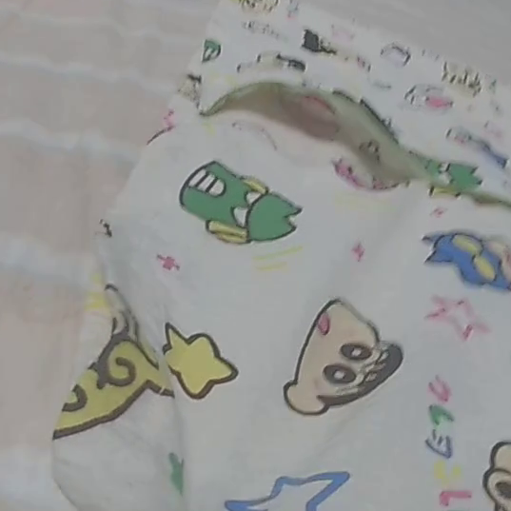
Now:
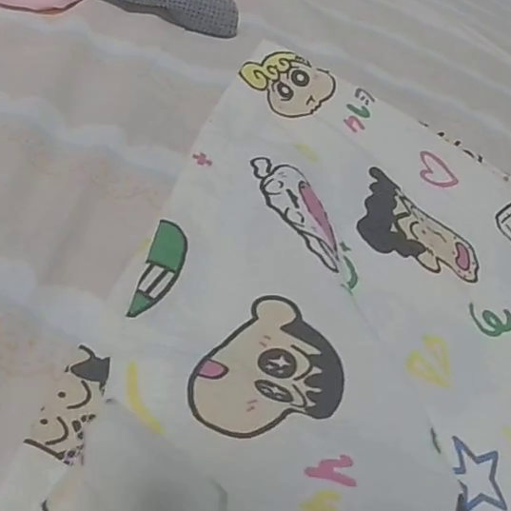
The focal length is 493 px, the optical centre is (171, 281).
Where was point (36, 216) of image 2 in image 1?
[127, 59]
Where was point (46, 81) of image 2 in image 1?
[105, 14]
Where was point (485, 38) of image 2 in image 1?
out of view
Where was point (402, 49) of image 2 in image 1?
out of view
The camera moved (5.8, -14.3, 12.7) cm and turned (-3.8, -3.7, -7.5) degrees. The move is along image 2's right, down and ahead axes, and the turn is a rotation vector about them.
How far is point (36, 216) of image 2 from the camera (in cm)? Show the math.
Same point in image 1: (127, 59)
Lens distortion: too large to triangulate
Depth by eye ≈ 16.7 cm
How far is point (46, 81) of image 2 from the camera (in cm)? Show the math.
Same point in image 1: (105, 14)
Lens distortion: too large to triangulate
Depth by eye ≈ 21.5 cm
